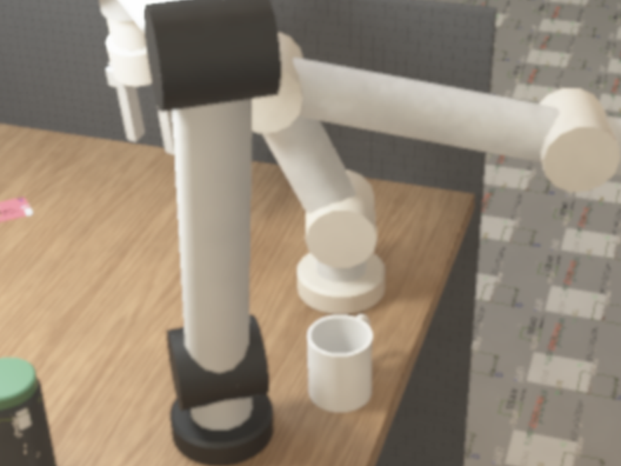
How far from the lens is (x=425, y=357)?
1.932m

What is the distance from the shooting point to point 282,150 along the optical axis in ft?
4.583

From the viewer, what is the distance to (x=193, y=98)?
3.040 feet

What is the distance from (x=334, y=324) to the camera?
53.88 inches

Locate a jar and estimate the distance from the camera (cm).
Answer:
(13,432), 117.5 cm

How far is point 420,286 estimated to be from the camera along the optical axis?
155.0cm

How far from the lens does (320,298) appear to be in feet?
4.895

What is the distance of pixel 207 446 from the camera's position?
1.265m

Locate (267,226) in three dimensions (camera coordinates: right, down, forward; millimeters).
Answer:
(-62, -9, 1673)

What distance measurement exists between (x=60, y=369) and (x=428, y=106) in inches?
21.29

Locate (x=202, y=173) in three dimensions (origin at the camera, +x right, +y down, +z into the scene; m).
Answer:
(-0.092, -0.051, 1.009)

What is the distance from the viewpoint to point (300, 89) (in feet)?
4.374
